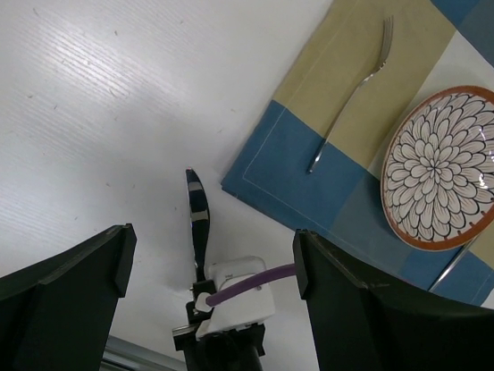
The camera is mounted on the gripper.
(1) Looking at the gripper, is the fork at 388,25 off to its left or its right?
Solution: Right
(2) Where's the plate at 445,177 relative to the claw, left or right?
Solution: Right
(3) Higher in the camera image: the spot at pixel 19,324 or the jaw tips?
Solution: The jaw tips
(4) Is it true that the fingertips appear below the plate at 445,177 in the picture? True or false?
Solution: True
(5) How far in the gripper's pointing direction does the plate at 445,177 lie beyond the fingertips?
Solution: 23.3 cm
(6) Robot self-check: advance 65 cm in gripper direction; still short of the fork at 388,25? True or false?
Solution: False
